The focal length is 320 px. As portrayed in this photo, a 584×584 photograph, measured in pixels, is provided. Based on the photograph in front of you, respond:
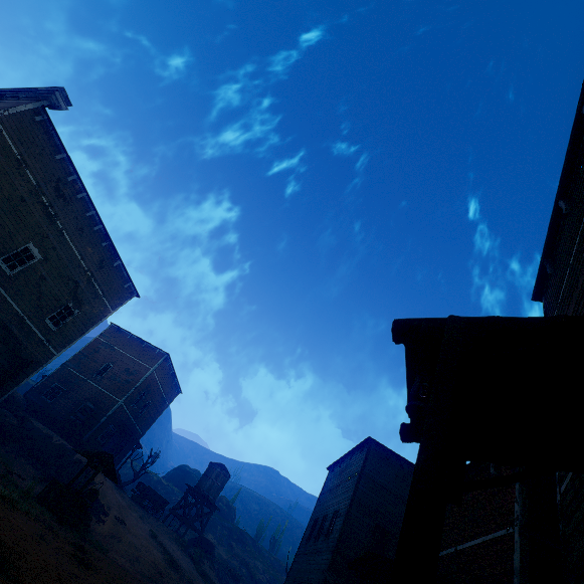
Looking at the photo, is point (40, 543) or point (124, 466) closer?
point (40, 543)

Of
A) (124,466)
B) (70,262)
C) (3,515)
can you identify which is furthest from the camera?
(124,466)

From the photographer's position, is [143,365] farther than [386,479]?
Yes

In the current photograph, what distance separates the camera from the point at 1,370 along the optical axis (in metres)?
16.5

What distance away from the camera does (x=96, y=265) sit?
19.8m

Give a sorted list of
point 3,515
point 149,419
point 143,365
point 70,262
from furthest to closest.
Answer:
1. point 149,419
2. point 143,365
3. point 70,262
4. point 3,515

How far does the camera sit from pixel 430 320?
3281mm

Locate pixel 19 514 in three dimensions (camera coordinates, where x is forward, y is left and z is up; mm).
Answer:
(7122, 6134, -5004)

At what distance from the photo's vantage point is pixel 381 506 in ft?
58.1

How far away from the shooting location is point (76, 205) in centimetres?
1787

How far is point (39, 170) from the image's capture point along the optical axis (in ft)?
52.2

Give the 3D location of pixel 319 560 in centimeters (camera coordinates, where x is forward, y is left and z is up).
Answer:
(1718, -144, -1439)

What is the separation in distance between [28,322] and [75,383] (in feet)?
54.6

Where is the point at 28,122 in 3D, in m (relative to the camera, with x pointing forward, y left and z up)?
(15.07, 12.46, 8.02)

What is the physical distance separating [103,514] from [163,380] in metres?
17.8

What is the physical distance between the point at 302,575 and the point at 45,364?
753 inches

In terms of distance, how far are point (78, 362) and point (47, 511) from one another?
26.1m

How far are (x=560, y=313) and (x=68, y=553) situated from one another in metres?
12.5

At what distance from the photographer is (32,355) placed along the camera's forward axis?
17662 millimetres

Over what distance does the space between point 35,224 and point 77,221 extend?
2.13 metres

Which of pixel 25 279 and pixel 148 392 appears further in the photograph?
pixel 148 392

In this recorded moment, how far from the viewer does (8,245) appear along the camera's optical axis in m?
15.5

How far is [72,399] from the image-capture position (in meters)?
29.4
